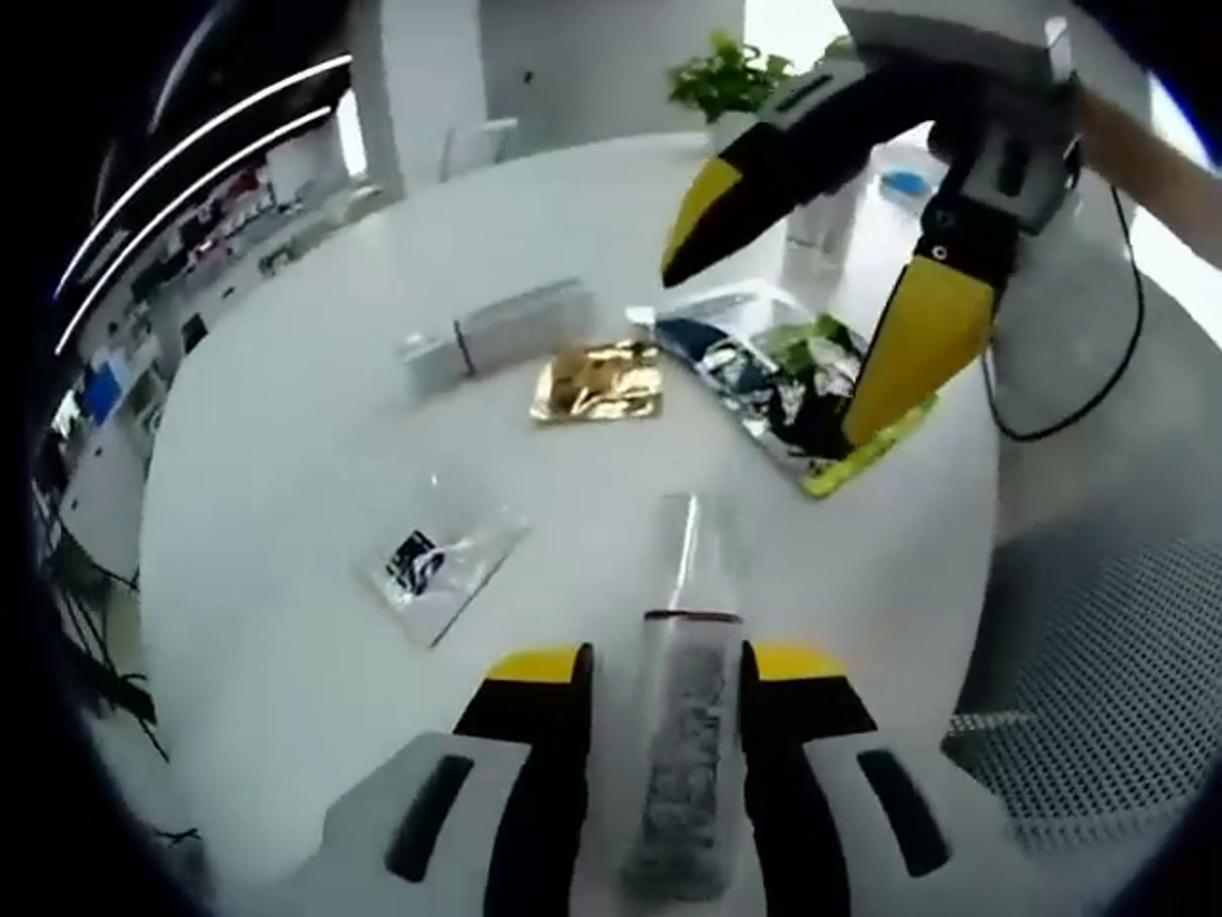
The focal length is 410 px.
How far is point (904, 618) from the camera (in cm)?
12.4
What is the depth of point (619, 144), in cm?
92.7
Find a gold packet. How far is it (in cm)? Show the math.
Location: (608, 381)
Edges: (537, 384), (659, 378)
Size in pixels = √((659 - 537)² + (384 - 378)²) = 122 px
Physical size ≈ 6.3 cm
Distance = focal length × physical size / size in pixels = 410 × 6.3 / 122 = 21.2 cm
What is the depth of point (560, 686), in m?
0.081
